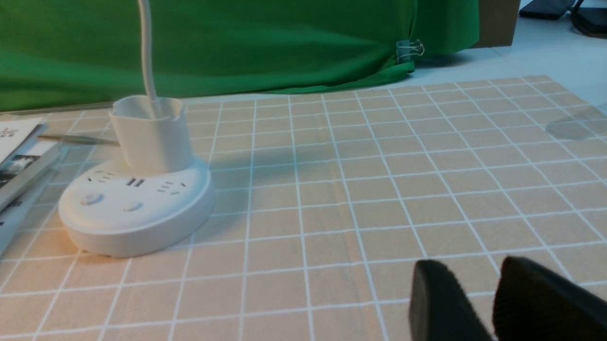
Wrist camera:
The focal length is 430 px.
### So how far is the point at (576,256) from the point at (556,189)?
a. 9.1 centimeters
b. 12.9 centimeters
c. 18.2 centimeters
a

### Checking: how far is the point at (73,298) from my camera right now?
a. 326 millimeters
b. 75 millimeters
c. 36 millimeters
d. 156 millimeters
a

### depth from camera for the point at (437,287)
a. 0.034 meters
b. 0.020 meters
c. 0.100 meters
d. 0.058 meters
c

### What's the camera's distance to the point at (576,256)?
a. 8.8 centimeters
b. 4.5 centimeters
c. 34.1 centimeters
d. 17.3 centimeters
c

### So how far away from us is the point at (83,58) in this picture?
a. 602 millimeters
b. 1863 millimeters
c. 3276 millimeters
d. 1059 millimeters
a

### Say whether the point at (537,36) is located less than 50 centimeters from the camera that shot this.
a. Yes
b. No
b

